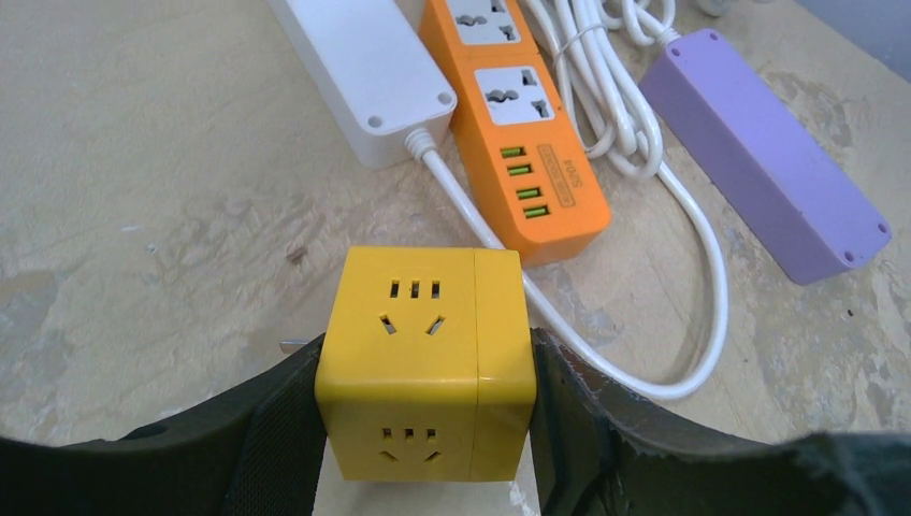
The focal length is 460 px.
Input: If this scene were split into depth-ordered layers for compositing, would the layer for the yellow cube socket sit below the layer for the white power strip located at <387, 94>?
(A) yes
(B) no
Output: B
Input: Which way should the gripper drift, right or left, to steer clear of the purple box located at <818, 225>?
(A) right
(B) left
Output: B
Input: Suppose you skip the yellow cube socket except when it is nearer the camera than the orange power strip located at <541, 204>. Do you skip the yellow cube socket?
(A) no
(B) yes
Output: A
Input: Which side of the orange power strip located at <541, 204> do I put my fingers on to slide it farther from the gripper, left or right, in the camera view?
(A) right
(B) left
Output: B
Input: To slide the white power strip located at <387, 94> toward the orange power strip located at <541, 204>, which way should I push it, right or left, from the camera's view?
(A) left
(B) right
Output: B
